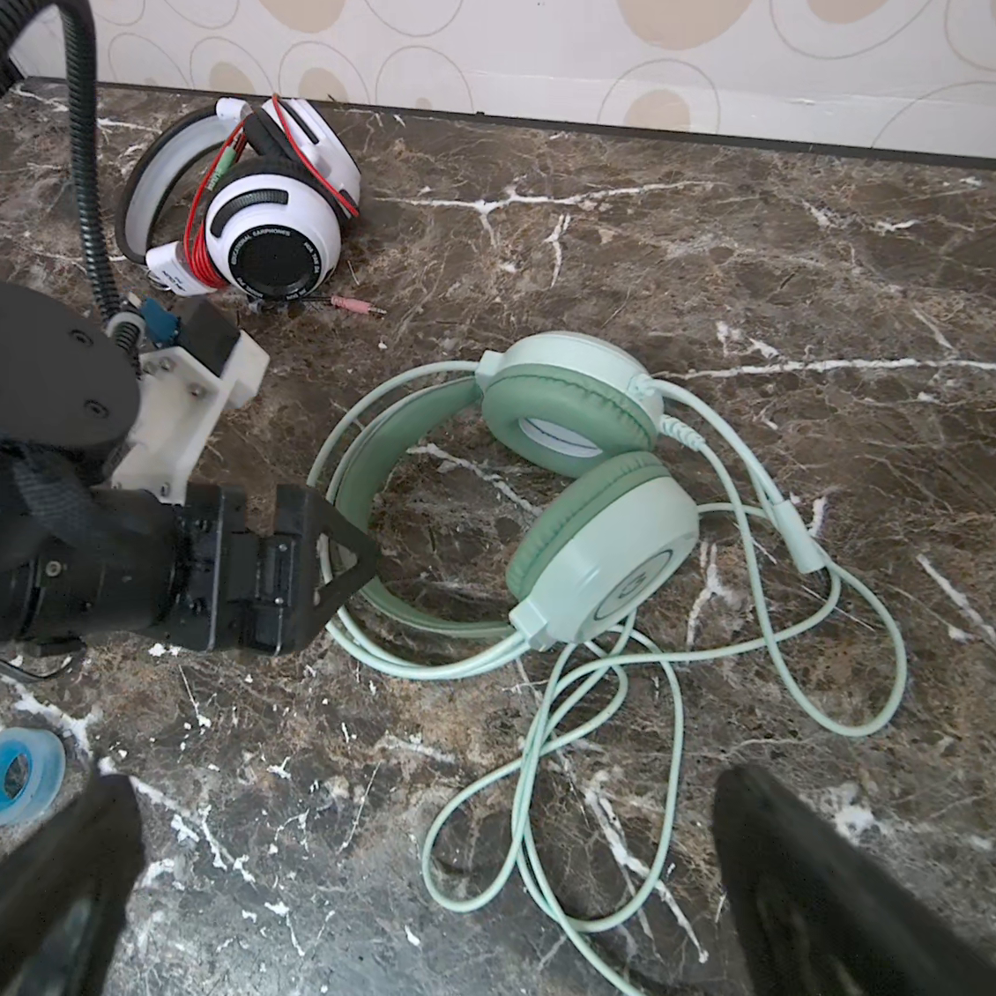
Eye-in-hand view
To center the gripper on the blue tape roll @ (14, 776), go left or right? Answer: Confirmed: left.
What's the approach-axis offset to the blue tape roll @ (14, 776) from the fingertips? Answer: Something like 7.2 in.
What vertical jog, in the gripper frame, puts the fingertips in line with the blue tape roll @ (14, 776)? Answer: Move 9.4 in down.
